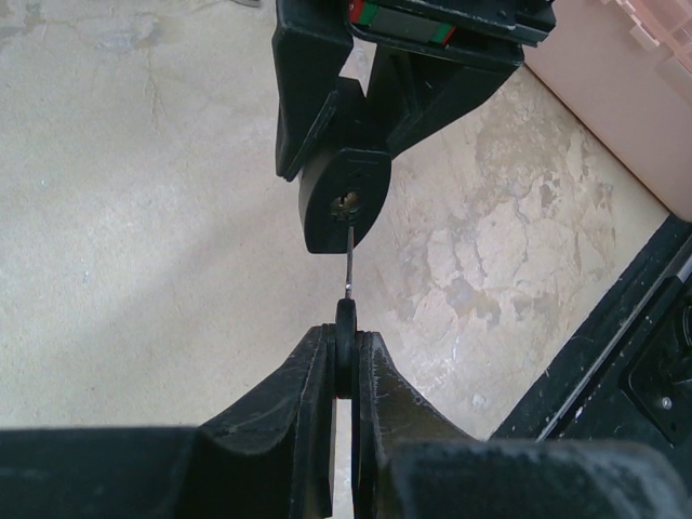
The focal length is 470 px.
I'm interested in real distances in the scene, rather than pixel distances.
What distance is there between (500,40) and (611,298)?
311 millimetres

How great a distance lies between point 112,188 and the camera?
0.280 meters

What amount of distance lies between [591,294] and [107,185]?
0.363m

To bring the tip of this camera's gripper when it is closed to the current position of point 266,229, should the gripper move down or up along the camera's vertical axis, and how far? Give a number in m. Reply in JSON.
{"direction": "up", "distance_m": 0.045}

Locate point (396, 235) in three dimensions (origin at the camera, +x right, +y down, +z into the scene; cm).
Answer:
(3.6, -1.7, 32.9)

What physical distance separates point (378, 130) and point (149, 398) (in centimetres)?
19.2

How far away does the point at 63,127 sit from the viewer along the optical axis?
0.281 metres

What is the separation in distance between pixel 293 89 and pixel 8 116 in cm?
22.0

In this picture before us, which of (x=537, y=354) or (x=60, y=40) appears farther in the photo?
(x=537, y=354)

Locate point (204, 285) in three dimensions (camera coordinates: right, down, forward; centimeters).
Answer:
(-8.3, 1.6, 28.1)

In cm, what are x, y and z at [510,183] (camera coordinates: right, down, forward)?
(13.6, -6.3, 37.5)

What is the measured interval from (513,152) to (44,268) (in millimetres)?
341

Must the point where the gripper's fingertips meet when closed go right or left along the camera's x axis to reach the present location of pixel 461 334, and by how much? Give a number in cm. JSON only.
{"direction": "right", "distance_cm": 8.1}

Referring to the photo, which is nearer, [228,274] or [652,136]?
[228,274]

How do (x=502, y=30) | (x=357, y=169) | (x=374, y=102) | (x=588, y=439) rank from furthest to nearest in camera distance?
(x=588, y=439)
(x=374, y=102)
(x=357, y=169)
(x=502, y=30)

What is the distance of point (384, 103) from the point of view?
17.7 centimetres

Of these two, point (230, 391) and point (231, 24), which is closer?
point (230, 391)

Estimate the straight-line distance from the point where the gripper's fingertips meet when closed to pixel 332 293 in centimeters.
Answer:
15.7

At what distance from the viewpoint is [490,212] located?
36.0cm

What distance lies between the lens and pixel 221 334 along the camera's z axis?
0.277 m

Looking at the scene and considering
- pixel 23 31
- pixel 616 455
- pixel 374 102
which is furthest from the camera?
pixel 23 31

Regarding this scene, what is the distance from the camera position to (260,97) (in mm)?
325

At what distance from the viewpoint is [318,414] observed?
8.6 centimetres

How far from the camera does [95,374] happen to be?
25.3 cm

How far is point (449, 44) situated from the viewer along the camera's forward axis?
13.4 cm

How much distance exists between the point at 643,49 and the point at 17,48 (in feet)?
1.352

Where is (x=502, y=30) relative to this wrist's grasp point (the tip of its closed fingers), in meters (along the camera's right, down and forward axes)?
(0.044, -0.091, -0.018)
